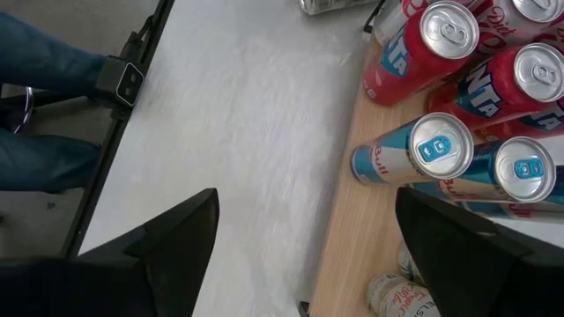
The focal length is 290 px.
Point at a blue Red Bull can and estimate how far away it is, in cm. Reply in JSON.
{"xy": [421, 153], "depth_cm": 21.3}
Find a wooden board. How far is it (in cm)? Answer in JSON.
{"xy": [363, 233], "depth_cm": 33.0}
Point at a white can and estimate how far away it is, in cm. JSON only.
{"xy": [398, 298], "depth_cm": 26.3}
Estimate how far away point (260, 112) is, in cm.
38.1
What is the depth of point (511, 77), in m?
0.24
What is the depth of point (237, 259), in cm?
35.3
